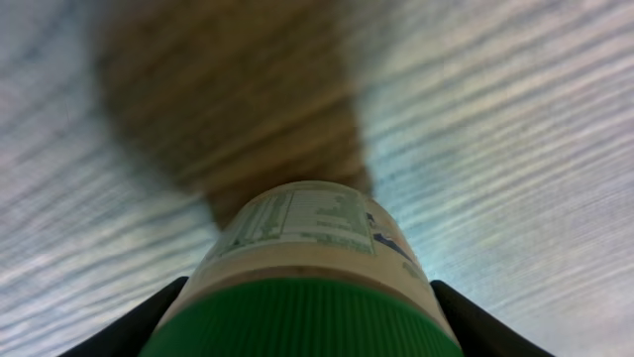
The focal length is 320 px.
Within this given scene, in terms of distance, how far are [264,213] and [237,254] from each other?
0.065 ft

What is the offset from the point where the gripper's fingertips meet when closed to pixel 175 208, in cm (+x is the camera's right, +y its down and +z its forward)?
(-4.7, -2.4, 1.5)

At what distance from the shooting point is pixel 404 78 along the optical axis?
9.7 cm

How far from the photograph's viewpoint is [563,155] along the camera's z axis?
127 millimetres

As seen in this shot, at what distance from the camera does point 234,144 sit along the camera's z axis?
10.0 cm

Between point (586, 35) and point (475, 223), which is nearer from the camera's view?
point (586, 35)

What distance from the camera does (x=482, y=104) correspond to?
0.11 m

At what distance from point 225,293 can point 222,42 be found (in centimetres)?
6.1

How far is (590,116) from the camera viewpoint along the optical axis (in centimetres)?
11.8

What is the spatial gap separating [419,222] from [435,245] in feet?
0.06

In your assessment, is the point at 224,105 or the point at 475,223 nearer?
the point at 224,105

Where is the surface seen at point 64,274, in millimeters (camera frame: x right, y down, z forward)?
(-93, 36, 118)

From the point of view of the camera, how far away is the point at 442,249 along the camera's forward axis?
149 millimetres

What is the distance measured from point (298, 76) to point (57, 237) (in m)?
0.10

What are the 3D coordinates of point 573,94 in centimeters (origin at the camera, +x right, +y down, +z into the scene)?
(9.0, -2.9, 11.1)

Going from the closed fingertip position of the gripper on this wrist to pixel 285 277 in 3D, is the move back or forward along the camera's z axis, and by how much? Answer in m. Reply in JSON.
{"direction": "back", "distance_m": 0.033}

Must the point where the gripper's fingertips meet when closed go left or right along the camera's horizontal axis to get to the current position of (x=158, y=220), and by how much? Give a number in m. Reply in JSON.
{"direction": "left", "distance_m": 0.054}

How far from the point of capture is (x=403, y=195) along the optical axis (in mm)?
125

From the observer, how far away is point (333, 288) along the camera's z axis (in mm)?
60

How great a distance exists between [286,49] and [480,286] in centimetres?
16.1

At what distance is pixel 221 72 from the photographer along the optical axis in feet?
0.29

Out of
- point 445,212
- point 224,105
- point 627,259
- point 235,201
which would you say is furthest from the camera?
point 627,259

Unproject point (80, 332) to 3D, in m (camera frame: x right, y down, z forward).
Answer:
(-0.102, 0.068, 0.139)

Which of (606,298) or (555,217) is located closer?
(555,217)

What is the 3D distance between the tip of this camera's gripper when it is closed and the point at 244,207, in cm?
3.7

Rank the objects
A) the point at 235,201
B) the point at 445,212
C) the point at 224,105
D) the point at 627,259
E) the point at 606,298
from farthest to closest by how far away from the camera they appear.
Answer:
the point at 606,298 → the point at 627,259 → the point at 445,212 → the point at 235,201 → the point at 224,105

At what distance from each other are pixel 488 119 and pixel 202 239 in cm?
11.1
